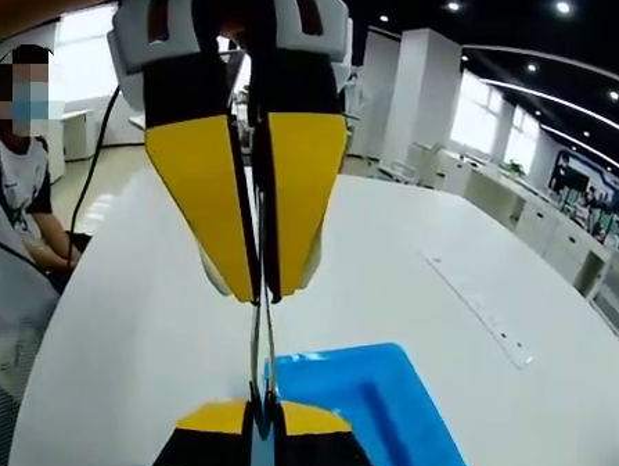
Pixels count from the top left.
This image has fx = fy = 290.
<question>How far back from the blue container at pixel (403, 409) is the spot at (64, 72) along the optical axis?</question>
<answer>2.54 meters</answer>
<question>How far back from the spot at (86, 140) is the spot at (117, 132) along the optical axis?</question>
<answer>0.55 meters</answer>
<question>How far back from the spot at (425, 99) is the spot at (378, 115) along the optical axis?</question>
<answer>0.71 meters</answer>
